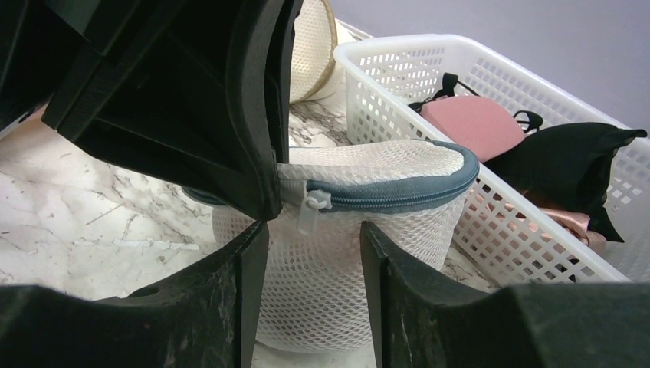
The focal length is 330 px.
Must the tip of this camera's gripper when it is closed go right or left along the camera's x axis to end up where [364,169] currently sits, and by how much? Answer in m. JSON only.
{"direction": "right", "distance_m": 0.022}

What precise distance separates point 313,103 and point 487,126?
8.63 inches

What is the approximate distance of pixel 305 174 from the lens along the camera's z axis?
13.2 centimetres

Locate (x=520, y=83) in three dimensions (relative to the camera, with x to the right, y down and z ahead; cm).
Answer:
(25.3, -13.6, 43.3)

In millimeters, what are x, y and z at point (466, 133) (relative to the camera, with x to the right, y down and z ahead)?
(148, -56, 354)

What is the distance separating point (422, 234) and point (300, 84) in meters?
0.301

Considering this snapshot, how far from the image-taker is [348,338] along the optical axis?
0.185 m

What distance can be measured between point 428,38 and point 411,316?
1.457 ft

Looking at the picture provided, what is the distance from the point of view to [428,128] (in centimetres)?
26.8

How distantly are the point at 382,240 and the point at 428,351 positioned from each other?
0.060 metres

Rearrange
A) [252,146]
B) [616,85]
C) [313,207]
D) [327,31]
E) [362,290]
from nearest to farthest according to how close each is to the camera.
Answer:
[252,146] < [313,207] < [362,290] < [327,31] < [616,85]

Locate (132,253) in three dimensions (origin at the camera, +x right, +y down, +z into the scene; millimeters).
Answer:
(-147, 51, 250)

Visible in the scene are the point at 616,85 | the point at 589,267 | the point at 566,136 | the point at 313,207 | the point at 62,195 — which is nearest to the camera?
the point at 313,207

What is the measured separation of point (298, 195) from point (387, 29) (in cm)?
64.8

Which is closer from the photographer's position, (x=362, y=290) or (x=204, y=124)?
(x=204, y=124)

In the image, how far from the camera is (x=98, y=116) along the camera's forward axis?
92 millimetres

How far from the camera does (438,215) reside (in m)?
0.150

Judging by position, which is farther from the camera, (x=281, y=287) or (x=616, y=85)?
(x=616, y=85)

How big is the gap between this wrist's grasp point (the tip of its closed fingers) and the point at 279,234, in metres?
0.018

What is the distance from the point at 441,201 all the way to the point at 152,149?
116 millimetres

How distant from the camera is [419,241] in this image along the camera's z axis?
0.153 metres

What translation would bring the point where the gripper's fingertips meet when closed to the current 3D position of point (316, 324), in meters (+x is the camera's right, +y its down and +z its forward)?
(0.001, 0.056, 0.028)

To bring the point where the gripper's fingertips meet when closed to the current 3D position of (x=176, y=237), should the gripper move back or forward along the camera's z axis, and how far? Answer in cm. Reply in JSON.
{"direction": "forward", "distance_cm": 11.8}

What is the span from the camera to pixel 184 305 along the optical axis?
6.2 centimetres

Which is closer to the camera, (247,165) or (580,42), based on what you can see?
(247,165)

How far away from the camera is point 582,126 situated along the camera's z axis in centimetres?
34.1

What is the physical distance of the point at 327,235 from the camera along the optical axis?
0.482ft
